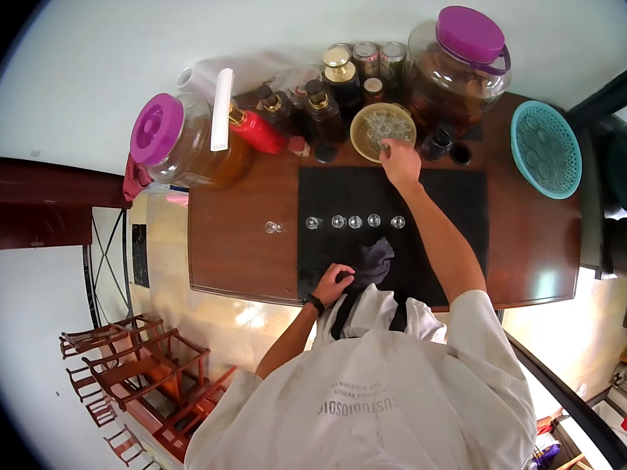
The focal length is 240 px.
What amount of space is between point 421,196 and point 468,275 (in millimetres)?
176

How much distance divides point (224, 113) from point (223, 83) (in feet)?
0.27

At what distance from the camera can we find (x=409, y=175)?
430 mm

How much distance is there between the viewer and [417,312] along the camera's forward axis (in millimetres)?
457

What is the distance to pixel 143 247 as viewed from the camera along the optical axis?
73.75 inches

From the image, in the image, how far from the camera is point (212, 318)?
5.453 ft

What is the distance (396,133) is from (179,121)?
1.701 feet

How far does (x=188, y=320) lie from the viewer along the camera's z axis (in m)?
1.68

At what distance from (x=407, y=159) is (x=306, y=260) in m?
0.38

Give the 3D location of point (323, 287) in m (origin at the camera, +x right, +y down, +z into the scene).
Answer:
(0.022, 0.125, 0.568)

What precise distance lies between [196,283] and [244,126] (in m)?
0.55

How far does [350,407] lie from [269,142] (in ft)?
2.01

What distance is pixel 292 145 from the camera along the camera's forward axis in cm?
58.8

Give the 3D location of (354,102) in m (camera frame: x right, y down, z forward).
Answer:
(0.102, -0.354, 0.571)

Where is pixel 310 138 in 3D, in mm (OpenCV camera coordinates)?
(-13, -284, 670)

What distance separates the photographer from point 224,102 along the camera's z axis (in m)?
0.43

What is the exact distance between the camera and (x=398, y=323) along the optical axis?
1.330 ft

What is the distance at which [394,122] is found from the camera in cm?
54.8
